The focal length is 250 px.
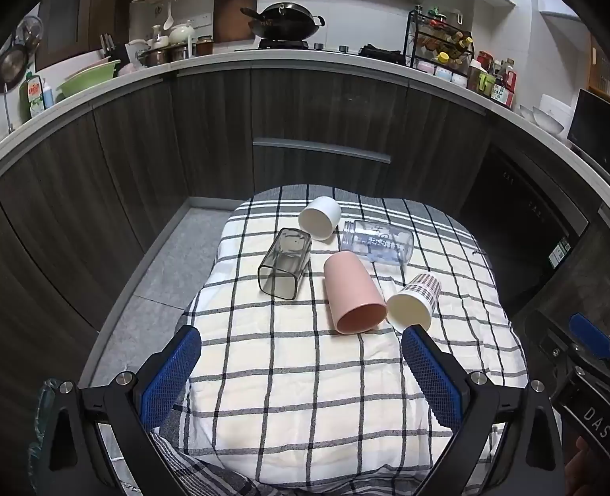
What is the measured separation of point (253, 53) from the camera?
2.220 ft

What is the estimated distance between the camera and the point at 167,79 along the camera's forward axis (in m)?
0.740

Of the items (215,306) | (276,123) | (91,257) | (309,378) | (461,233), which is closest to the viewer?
(309,378)

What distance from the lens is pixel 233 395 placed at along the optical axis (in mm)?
252

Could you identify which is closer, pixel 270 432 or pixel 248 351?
pixel 270 432

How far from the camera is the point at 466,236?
51.8cm

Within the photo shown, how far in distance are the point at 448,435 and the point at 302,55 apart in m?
1.070

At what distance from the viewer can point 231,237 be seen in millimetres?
454

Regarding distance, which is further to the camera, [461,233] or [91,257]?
[91,257]

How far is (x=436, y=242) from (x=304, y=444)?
1.528 feet

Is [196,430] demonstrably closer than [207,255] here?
Yes

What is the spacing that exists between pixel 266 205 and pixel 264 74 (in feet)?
2.030

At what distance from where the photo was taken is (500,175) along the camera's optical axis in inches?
26.88

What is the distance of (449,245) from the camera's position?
0.487 metres

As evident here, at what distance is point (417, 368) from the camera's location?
8.7 cm

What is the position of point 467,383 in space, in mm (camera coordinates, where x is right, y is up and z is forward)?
(56, -45, 60)

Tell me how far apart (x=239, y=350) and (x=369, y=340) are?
0.599ft

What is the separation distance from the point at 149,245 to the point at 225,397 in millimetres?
936

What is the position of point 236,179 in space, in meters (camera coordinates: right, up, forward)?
(-0.332, 0.332, 1.123)

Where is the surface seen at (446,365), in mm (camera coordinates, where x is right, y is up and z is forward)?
(52, -42, 71)

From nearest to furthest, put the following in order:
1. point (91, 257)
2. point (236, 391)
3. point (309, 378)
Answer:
1. point (236, 391)
2. point (309, 378)
3. point (91, 257)

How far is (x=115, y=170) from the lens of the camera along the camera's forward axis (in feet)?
2.084

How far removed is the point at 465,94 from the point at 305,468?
1.145 m
